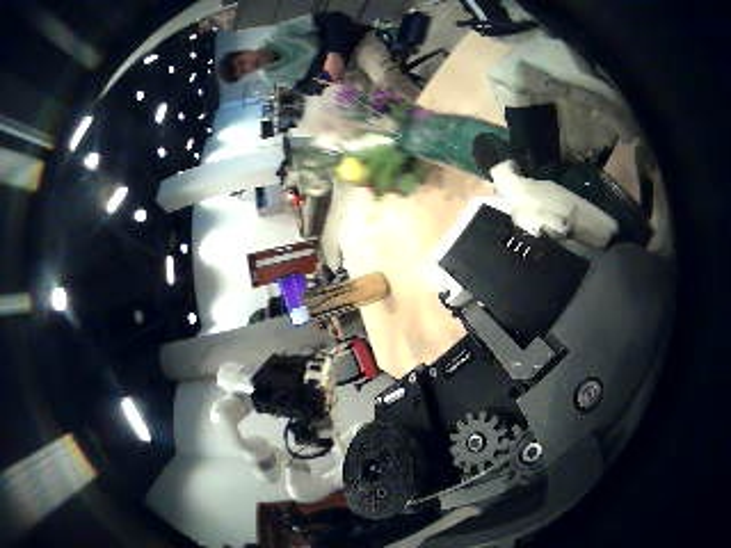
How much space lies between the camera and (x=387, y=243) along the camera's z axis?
60.9cm

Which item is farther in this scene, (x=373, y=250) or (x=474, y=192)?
(x=373, y=250)

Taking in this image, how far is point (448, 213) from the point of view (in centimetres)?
34.1

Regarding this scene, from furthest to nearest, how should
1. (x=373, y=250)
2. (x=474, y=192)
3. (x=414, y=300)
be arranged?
1. (x=373, y=250)
2. (x=414, y=300)
3. (x=474, y=192)

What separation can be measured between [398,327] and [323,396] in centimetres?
43.8

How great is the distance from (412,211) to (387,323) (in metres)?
0.49

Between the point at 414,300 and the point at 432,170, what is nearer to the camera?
the point at 432,170

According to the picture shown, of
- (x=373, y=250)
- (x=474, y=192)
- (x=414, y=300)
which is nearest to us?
(x=474, y=192)

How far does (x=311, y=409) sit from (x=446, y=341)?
36.7 cm

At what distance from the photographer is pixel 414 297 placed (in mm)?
524

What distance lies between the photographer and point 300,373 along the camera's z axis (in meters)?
0.30

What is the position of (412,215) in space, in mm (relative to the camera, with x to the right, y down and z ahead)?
(142, -149, 454)

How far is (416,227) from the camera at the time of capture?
1.471 ft

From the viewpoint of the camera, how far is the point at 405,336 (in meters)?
0.62

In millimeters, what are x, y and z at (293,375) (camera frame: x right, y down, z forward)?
(-132, 209, 295)

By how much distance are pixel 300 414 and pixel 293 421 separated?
0.03 m

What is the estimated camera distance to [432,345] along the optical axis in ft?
1.57

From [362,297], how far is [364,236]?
1.096ft

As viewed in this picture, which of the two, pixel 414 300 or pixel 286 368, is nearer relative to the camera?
pixel 286 368

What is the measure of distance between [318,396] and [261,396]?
115 millimetres

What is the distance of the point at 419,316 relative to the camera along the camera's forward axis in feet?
1.70

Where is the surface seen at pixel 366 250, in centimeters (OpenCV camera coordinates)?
(2.7, -9.0, 78.3)

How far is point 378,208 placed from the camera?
2.015 ft
